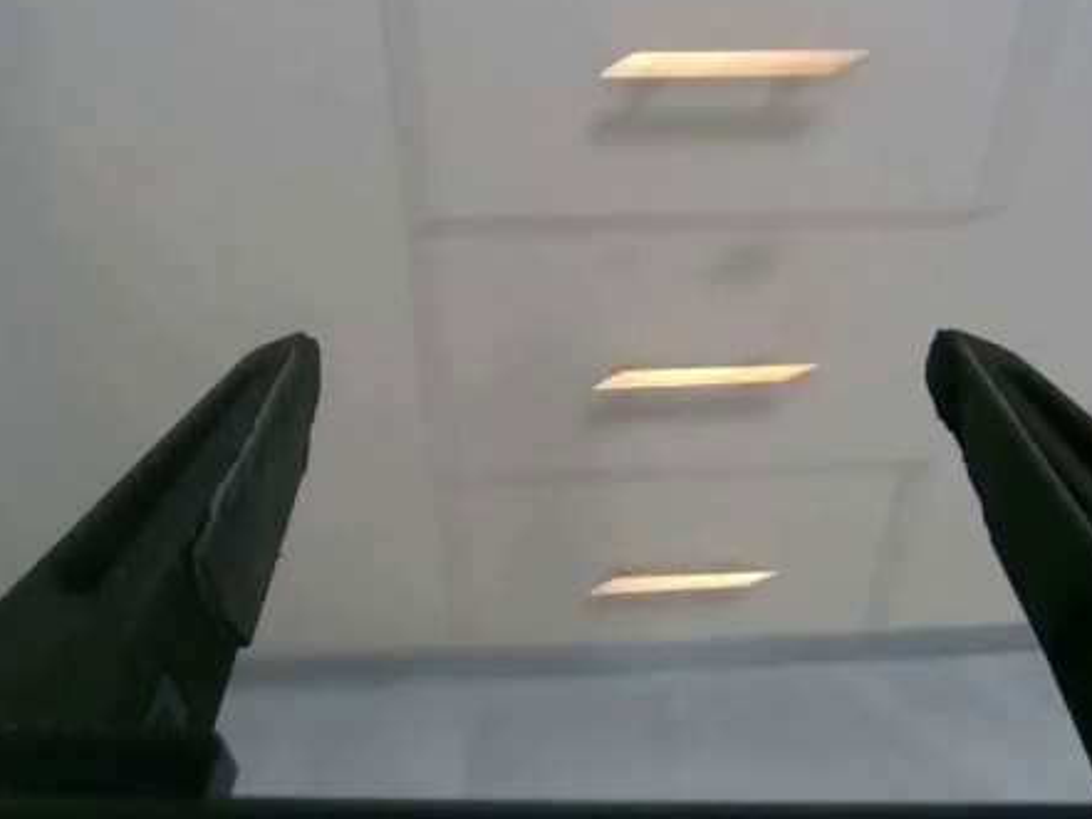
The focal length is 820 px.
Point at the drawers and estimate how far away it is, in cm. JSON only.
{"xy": [734, 65], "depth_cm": 51.8}
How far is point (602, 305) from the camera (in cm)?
61.7
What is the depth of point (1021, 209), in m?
0.600
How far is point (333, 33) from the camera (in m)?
0.499
